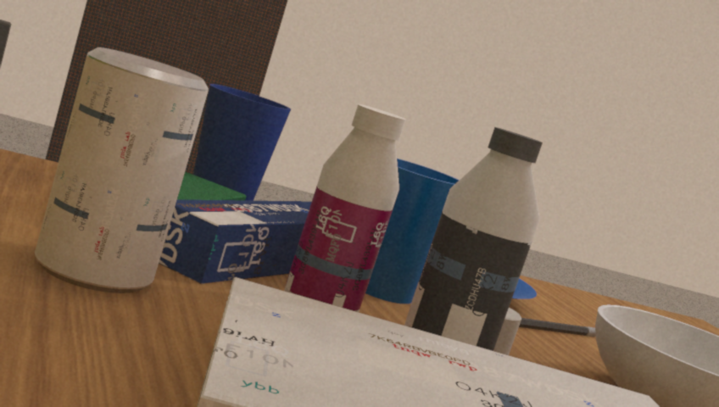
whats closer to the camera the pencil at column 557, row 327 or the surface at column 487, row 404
The surface at column 487, row 404.
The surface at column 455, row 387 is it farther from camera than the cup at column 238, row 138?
No.
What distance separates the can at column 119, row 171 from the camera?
47.3 cm.
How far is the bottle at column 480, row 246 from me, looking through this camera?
53.0 cm.
